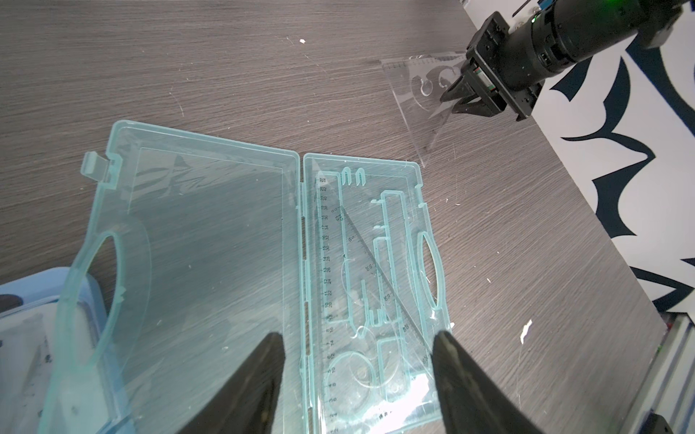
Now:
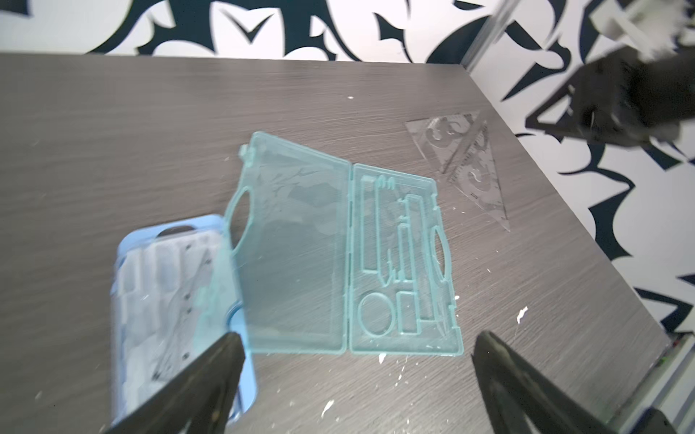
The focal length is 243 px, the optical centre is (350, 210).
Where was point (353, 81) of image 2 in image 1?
[307, 15]
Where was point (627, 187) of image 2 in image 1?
[644, 157]
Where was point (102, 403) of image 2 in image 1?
out of view
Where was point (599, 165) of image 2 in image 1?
[615, 130]
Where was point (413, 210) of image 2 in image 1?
[392, 212]
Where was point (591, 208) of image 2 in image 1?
[595, 180]
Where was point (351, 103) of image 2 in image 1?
[303, 50]
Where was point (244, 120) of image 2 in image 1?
[125, 84]
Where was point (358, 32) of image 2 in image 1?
out of view
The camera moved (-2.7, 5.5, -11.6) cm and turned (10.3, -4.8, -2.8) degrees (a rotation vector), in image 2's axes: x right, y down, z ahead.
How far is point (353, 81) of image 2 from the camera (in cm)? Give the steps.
Same point in image 1: (307, 15)
Lens distortion: small, but non-square pixels can throw off triangulation
Estimated depth ≈ 52.6 cm
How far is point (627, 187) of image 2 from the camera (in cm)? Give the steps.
Same point in image 1: (644, 157)
Lens distortion: small
With the camera's turn undone = (644, 157) rotated by (-10.3, 4.8, 2.8) degrees = (695, 214)
Shift in x = 695 - 627 = 68 px
Pixels from centre = 695 - 350 = 345 px
Depth = (focal length * move right - pixels from centre * move ahead) / shift = (243 * (-2.7) - 345 * (-11.6)) / 68 = (-656.1 - (-4002)) / 68 = 3345.9 / 68 = 49.2 cm
